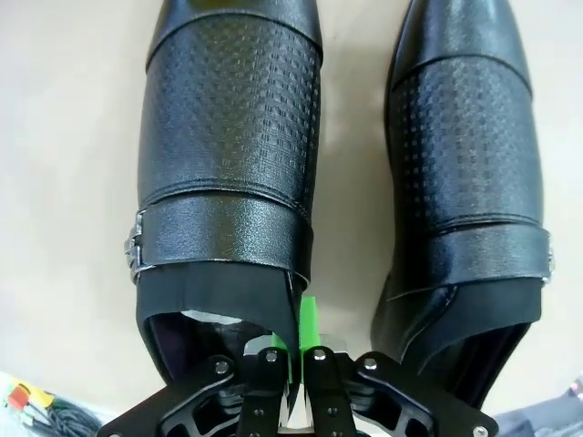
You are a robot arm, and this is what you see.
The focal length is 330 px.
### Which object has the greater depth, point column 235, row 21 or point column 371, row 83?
point column 371, row 83

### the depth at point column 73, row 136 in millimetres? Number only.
170

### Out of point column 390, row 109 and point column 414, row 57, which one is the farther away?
point column 390, row 109

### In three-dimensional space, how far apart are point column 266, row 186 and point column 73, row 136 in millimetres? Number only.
149

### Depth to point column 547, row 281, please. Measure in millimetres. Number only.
112

